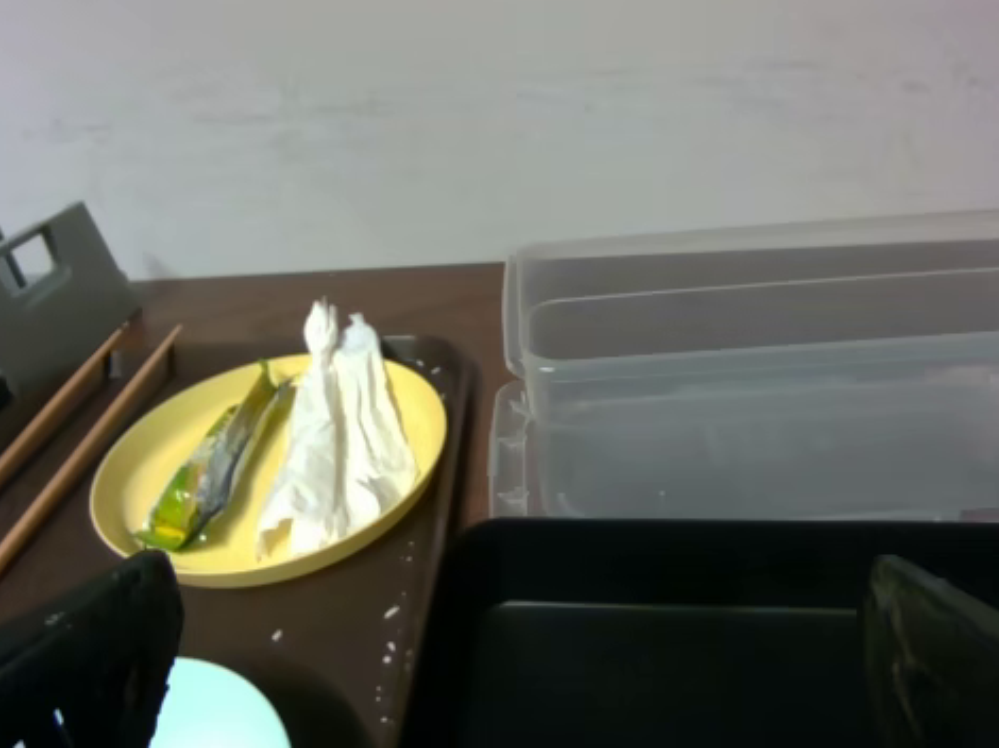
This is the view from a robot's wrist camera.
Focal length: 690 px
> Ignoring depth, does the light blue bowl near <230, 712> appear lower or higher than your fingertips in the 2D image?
The light blue bowl near <230, 712> is lower in the 2D image.
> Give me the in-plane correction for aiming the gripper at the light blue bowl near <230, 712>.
In the wrist camera view, aligning the jaws with the light blue bowl near <230, 712> takes a move of 9.1 centimeters to the left and 12.4 centimeters down.
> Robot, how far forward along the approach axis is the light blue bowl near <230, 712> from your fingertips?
The approach-axis offset between the TCP and the light blue bowl near <230, 712> is 8.2 centimeters.
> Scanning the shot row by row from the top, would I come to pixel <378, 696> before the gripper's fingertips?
No.
